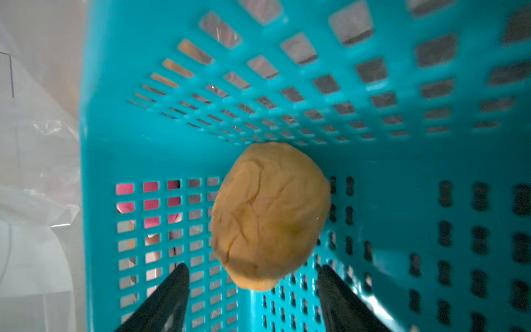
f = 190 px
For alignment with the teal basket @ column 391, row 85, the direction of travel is right.
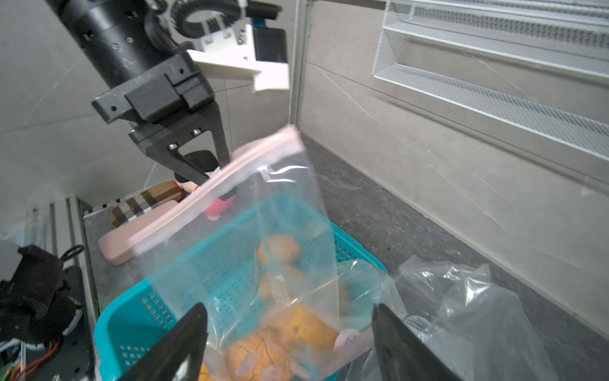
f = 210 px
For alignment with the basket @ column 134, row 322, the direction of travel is left.
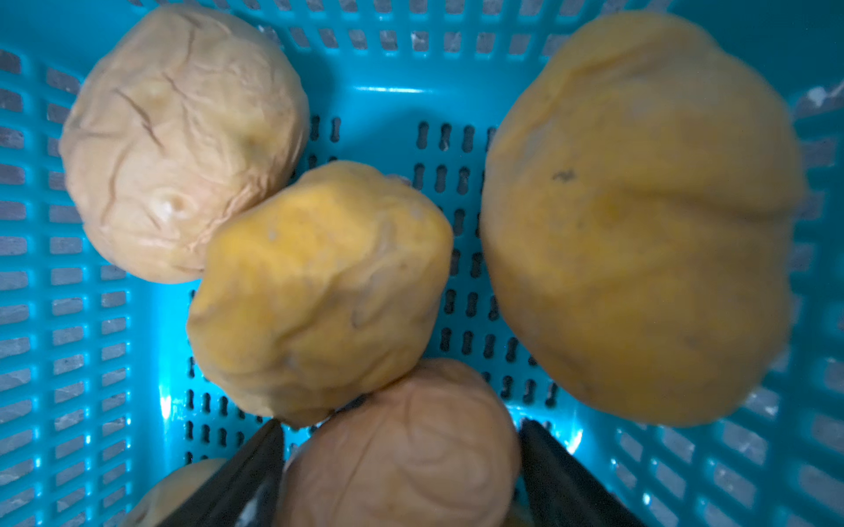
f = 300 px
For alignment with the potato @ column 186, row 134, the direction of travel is left.
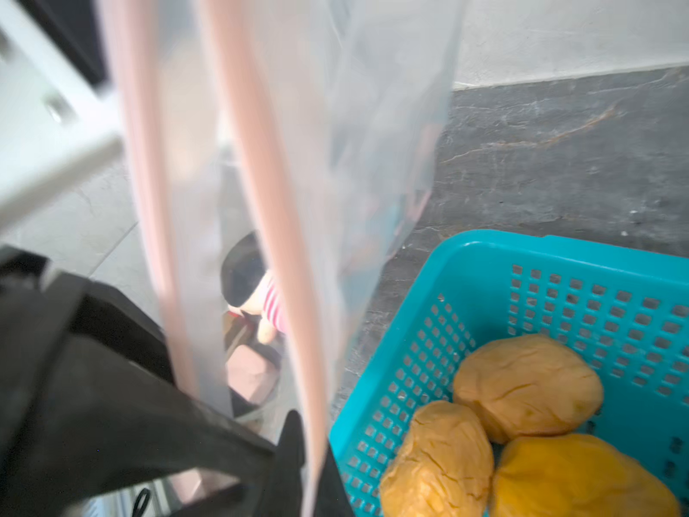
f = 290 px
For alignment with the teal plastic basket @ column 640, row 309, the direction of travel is right.
